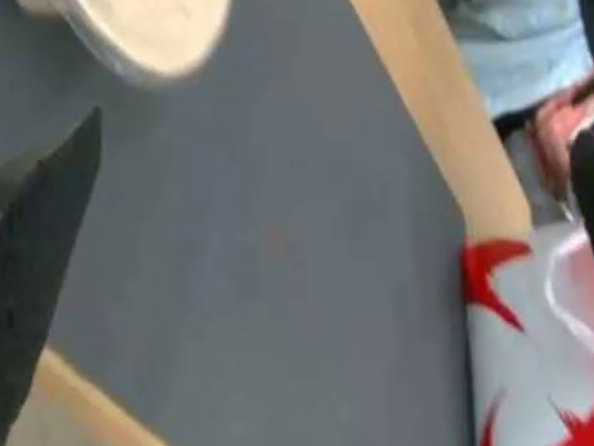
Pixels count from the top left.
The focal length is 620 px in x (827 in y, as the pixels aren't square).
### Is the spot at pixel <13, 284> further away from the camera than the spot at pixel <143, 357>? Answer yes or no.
No

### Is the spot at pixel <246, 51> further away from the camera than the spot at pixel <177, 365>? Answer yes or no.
Yes

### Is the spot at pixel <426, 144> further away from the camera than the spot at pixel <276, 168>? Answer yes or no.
Yes

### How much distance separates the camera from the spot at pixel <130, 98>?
324 millimeters

